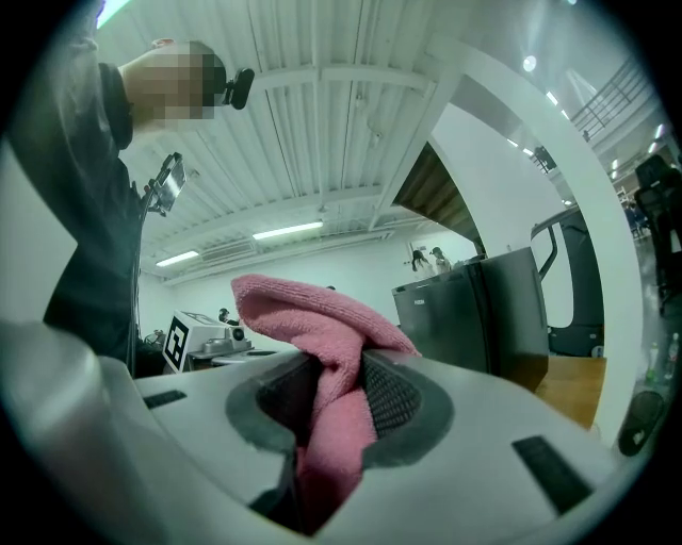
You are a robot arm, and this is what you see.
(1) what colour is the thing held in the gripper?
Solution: it's pink.
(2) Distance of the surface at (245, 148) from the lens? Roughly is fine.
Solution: About 140 centimetres.
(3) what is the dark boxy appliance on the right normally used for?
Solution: keeping food and drinks cold
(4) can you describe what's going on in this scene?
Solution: a gripper is holding a soft pink cloth in a bright indoor space with a ribbed white ceiling and strip lights. a person in dark clothes stands on the left, and there's a dark boxy appliance on the right. further right, the view opens onto a larger area with a railing up high and a dark chair.
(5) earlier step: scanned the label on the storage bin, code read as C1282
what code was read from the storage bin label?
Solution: the code was C1282.
